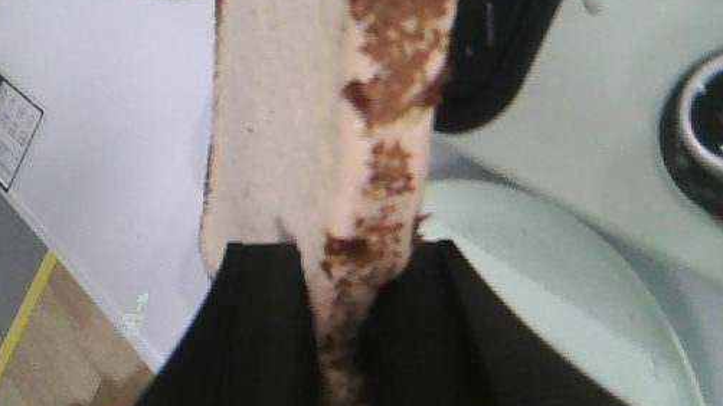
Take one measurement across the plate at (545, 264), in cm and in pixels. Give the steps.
Physical size ≈ 12.0 cm
Opposite edges: (446, 180), (702, 399)
Size in the image = √((702 - 446)² + (399 - 180)²) = 337 px
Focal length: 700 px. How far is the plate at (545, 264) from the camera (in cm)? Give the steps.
Depth = focal length × physical size / size in the image = 700 × 12.0 / 337 = 24.9 cm
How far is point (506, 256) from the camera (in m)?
0.275
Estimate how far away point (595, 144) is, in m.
0.210
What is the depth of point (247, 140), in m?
0.137
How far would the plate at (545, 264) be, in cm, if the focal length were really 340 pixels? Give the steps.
Depth = focal length × physical size / size in the image = 340 × 12.0 / 337 = 12.1 cm
